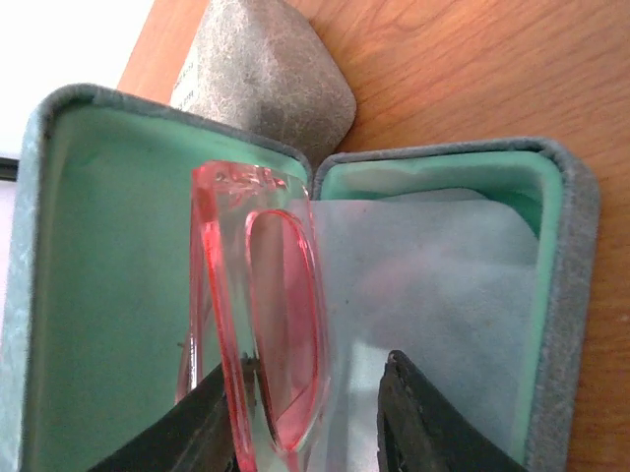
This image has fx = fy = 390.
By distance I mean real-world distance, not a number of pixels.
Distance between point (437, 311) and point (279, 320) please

3.5 centimetres

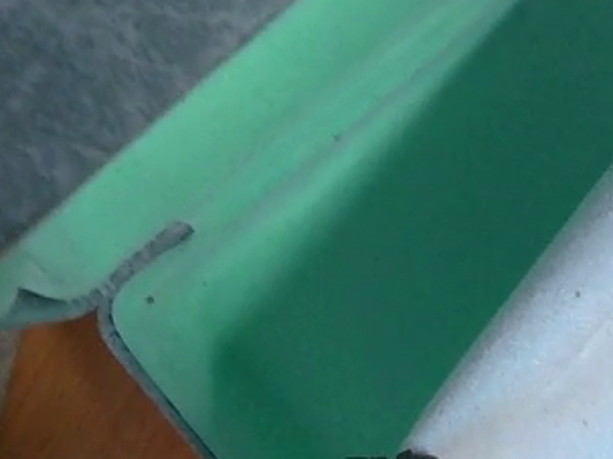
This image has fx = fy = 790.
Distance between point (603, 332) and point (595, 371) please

0.6 centimetres

